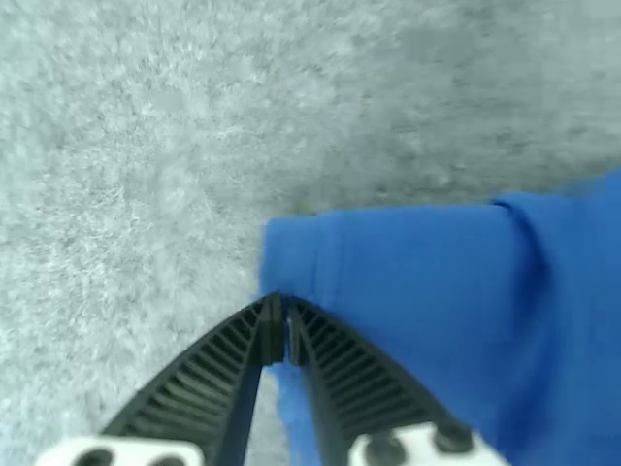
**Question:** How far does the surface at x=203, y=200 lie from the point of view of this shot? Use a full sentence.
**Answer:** Along the camera's viewing axis, the surface at x=203, y=200 is 151 mm out.

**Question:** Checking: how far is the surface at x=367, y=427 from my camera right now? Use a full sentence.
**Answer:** The surface at x=367, y=427 lies at roughly 84 mm from the camera.

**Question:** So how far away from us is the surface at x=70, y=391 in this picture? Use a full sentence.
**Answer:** The surface at x=70, y=391 lies at roughly 158 mm from the camera.

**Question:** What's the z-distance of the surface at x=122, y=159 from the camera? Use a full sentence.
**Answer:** From the viewpoint of this photo, the surface at x=122, y=159 is 154 mm away.

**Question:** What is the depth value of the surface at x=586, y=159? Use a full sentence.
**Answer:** The camera is separated from the surface at x=586, y=159 by 138 mm.

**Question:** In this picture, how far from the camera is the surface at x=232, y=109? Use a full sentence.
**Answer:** From the lens, the surface at x=232, y=109 is about 149 mm away.

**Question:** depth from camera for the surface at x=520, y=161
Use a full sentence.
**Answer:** Seen from the camera, the surface at x=520, y=161 lies at a depth of 140 mm.

